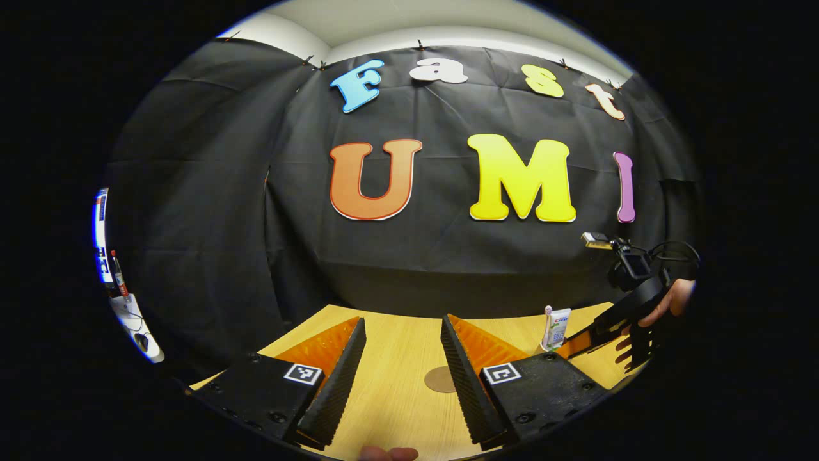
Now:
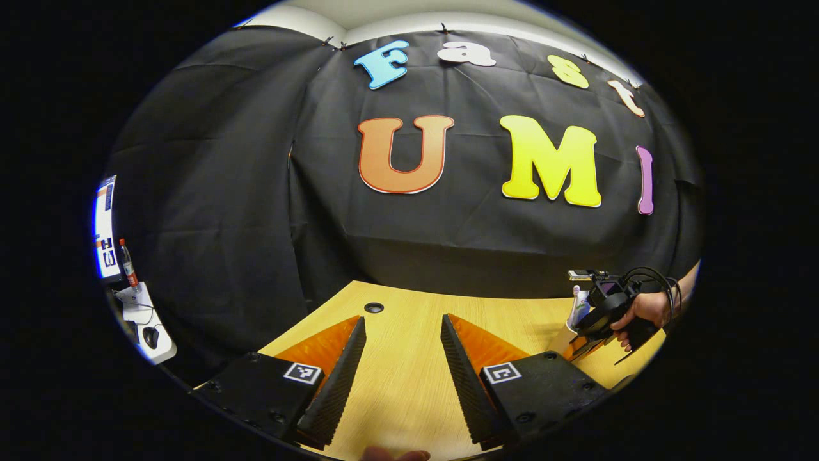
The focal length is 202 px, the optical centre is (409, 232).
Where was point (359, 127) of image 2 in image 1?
[331, 153]
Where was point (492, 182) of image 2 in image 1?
[460, 205]
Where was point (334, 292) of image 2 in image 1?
[309, 315]
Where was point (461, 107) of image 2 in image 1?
[430, 128]
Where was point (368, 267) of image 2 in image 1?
[341, 292]
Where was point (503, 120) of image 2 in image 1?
[470, 140]
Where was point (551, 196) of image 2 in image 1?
[522, 215]
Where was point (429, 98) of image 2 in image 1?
[399, 120]
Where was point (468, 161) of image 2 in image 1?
[435, 184]
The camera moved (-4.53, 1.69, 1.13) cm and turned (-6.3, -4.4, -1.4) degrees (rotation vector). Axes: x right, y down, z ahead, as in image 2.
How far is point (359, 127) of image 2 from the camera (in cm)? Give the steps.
In image 1: (331, 153)
Lens distortion: too large to triangulate
Depth: about 57.1 cm
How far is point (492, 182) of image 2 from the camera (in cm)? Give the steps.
In image 1: (460, 205)
Lens distortion: too large to triangulate
Depth: about 52.1 cm
